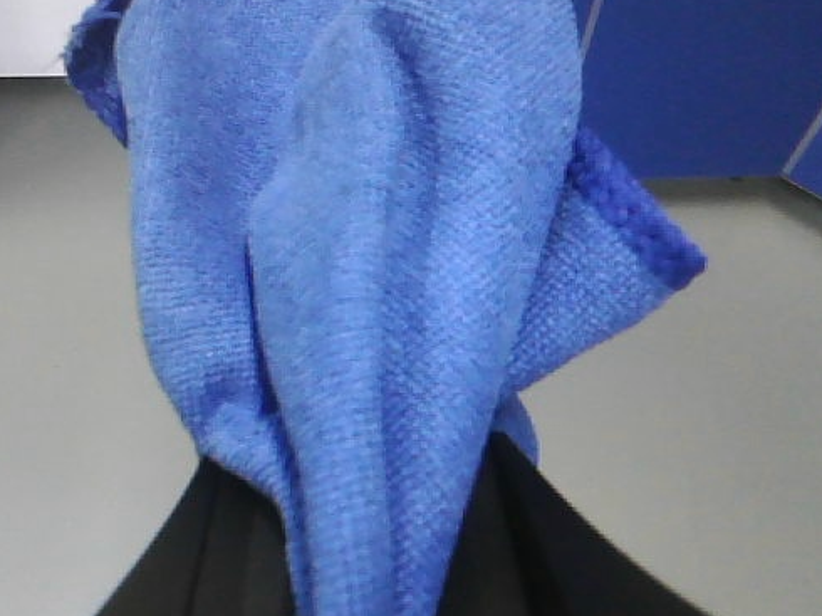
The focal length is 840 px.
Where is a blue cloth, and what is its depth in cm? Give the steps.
Pixel: (383, 225)
Endpoints: (160, 380), (614, 159)
Size in pixels = √((614 - 160)² + (380 - 159)²) = 505 px
Real size ≈ 7.0 cm
Distance = focal length × real size / size in pixels = 840 × 7.0 / 505 = 11.6 cm
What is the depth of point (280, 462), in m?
0.10
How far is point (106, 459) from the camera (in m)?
1.17
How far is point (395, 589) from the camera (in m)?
0.09
